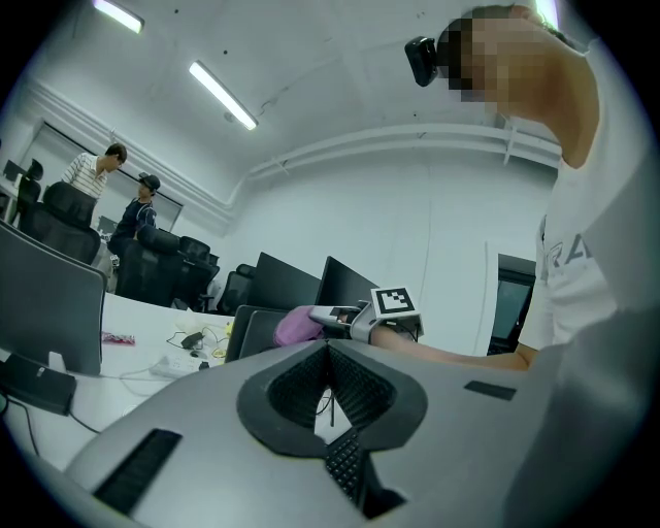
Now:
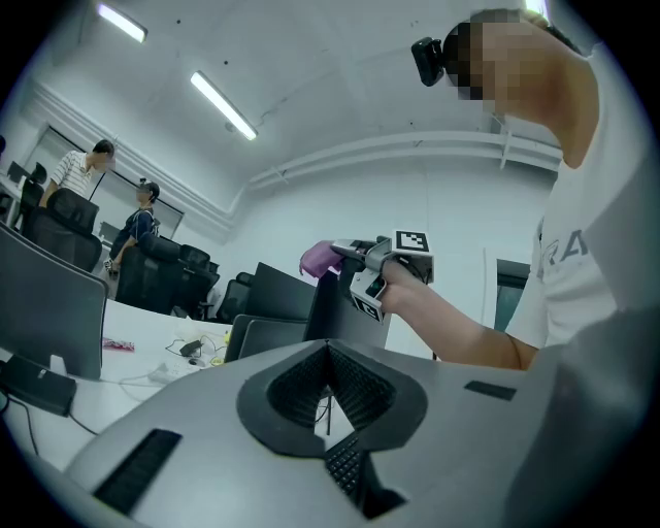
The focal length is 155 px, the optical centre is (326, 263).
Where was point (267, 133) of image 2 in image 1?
[268, 123]
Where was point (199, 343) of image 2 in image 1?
[200, 335]
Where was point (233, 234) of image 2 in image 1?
[233, 226]
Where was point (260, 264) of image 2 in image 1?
[262, 254]
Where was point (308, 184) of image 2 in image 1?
[309, 174]
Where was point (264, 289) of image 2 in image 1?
[266, 280]
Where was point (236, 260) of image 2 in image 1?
[236, 251]
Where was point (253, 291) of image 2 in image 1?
[254, 282]
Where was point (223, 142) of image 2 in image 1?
[222, 133]
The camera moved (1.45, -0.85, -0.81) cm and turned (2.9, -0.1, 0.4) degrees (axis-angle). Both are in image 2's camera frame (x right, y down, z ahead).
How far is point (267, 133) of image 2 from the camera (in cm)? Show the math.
In image 1: (268, 123)
Lens distortion: too large to triangulate
Estimated depth ≈ 211.0 cm
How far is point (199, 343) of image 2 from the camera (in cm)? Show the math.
In image 1: (200, 335)
Lens distortion: too large to triangulate
Estimated depth ≈ 50.3 cm
